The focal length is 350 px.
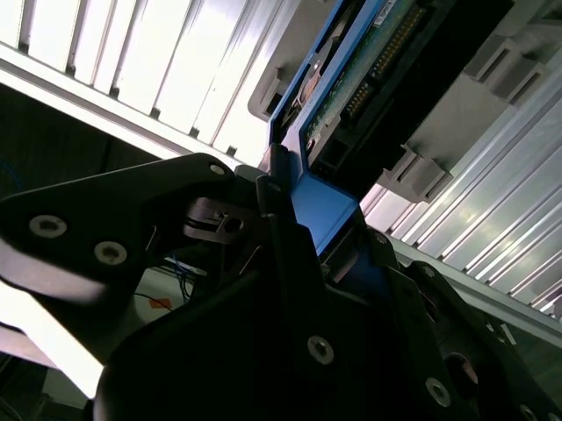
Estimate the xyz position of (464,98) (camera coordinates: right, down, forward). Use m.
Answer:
(0.166, -0.099, 0.310)

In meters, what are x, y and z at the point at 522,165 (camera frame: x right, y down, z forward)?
(0.246, -0.044, 0.350)

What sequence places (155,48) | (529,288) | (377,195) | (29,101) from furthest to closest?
(29,101)
(529,288)
(377,195)
(155,48)

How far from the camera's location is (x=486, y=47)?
0.282 meters

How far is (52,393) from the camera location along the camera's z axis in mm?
1843

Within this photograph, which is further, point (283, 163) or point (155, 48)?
point (155, 48)

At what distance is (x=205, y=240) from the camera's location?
11.1cm

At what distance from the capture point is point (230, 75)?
1.017 feet

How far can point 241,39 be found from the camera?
294 millimetres

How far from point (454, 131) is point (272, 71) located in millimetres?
180

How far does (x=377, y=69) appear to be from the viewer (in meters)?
0.112

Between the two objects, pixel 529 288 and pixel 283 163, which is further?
pixel 529 288

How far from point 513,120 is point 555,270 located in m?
0.221

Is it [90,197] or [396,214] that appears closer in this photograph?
[90,197]

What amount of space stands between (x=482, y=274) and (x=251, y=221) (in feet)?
1.374

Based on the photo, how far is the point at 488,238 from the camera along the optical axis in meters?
0.399

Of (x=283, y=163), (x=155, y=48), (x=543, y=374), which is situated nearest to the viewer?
(x=283, y=163)

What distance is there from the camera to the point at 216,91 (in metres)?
0.318

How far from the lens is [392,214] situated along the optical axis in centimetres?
38.4

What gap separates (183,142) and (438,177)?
0.248 metres

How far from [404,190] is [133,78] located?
0.931 ft

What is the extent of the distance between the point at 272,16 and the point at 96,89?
0.175 metres

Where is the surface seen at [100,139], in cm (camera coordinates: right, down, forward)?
(-62.5, -24.0, 120.0)
